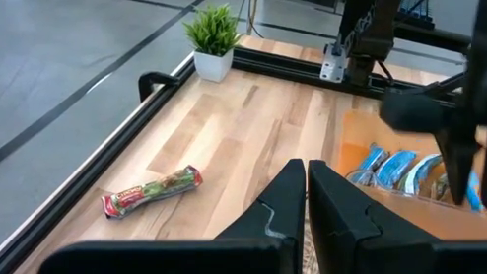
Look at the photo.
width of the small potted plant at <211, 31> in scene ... 9.3 centimetres
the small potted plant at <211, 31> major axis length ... 14.4 centimetres
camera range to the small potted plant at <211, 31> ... 63.0 centimetres
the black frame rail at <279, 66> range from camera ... 75.6 centimetres
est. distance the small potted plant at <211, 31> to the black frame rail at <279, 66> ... 19.2 centimetres
